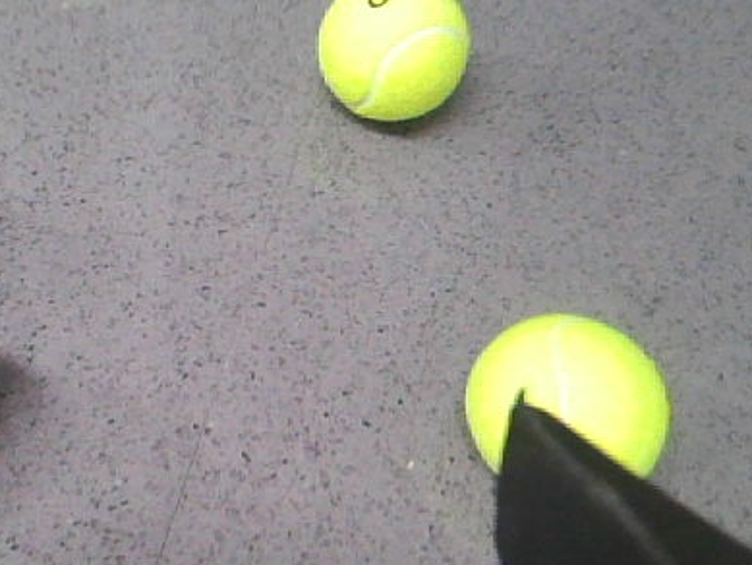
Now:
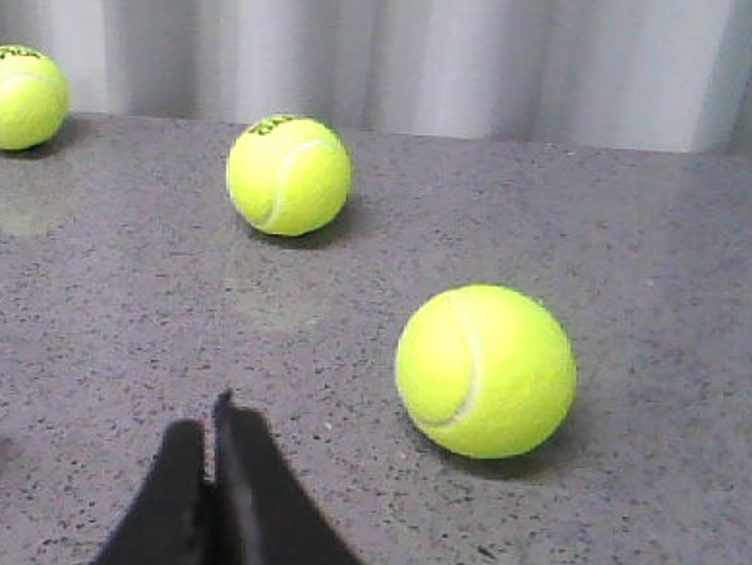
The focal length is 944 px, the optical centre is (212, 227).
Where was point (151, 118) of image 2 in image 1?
out of view
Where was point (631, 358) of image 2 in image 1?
[725, 361]
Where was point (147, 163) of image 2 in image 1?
out of view
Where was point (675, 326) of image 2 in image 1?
out of view
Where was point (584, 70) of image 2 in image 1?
out of view
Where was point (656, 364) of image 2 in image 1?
[750, 375]
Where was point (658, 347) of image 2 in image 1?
out of view
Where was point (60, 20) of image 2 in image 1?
out of view
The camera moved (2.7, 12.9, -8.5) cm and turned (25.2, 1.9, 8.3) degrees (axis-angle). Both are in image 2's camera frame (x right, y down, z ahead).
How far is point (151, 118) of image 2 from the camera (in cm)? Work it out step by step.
In image 1: out of view, so can't triangulate
Depth by eye ≈ 68.4 cm
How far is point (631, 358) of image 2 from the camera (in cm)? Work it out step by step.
In image 1: (725, 361)
Lens distortion: small
Corrected for the turn = (725, 361) rotated by (-25.2, -1.9, -8.3) degrees = (811, 744)
Parallax in y = 744 - 358 = 386 px
Pixels from centre = 744 - 227 = 517 px
Depth = (focal length · move down - pixels from centre · move ahead) / parallax = (944 · 12.9 - 517 · (-8.5)) / 386 = (12177.6 - (-4394.5)) / 386 = 16572.1 / 386 = 42.9 cm
